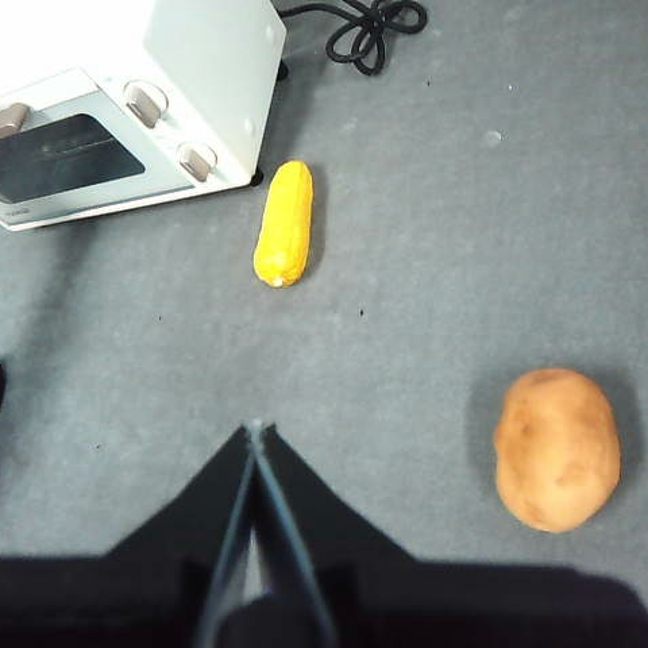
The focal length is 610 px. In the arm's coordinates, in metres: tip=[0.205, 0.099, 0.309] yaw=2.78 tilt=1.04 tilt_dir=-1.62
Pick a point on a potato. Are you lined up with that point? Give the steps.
Potato: pixel (556, 448)
Going straight down, the gripper lands at: (494, 622)
Gap right in the image ≈ 0.057 m
Gap up in the image ≈ 0.073 m
Image right, in the arm's axes = (cos(yaw), sin(yaw)) = (cos(2.78), sin(2.78)) = (-0.935, 0.354)
Image up, in the arm's axes = (-sin(yaw), cos(yaw)) = (-0.354, -0.935)
Move = gap right × image right + gap up × image up = 0.057 × (-0.935, 0.354) + 0.073 × (-0.354, -0.935) = (-0.079, -0.048) m
Target = tip + move = (0.205, 0.099) + (-0.079, -0.048) = (0.126, 0.051) m
Distance to move = √((-0.079)² + (-0.048)²) = 0.092 m
Lined up (within 0.02 m)? 0.092 ≥ 0.02, so no
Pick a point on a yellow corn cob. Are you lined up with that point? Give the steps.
Yellow corn cob: pixel (284, 222)
Going straight down, the gripper lands at: (494, 622)
Gap right in the image ≈ -0.104 m
Gap up in the image ≈ 0.311 m
Image right, in the arm's axes = (cos(yaw), sin(yaw)) = (cos(2.78), sin(2.78)) = (-0.935, 0.354)
Image up, in the arm's axes = (-sin(yaw), cos(yaw)) = (-0.354, -0.935)
Move = gap right × image right + gap up × image up = -0.104 × (-0.935, 0.354) + 0.311 × (-0.354, -0.935) = (-0.013, -0.328) m
Target = tip + move = (0.205, 0.099) + (-0.013, -0.328) = (0.192, -0.229) m
Distance to move = √((-0.013)² + (-0.328)²) = 0.328 m
Lined up (within 0.02 m)? 0.328 ≥ 0.02, so no
